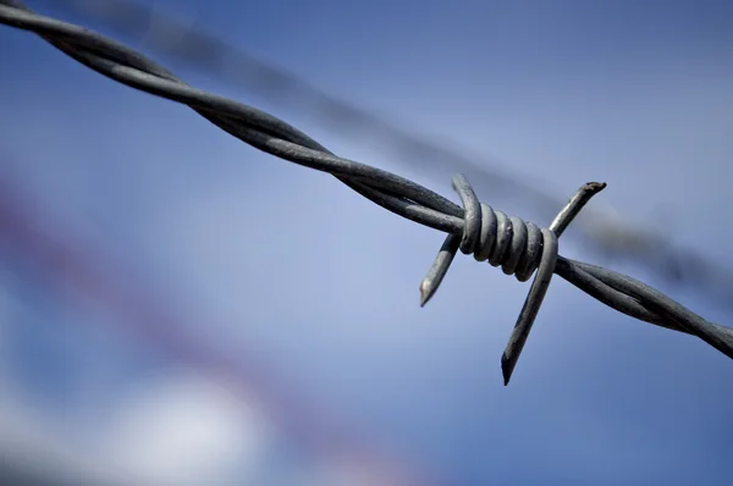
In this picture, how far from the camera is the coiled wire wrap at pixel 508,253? 5.7 in.
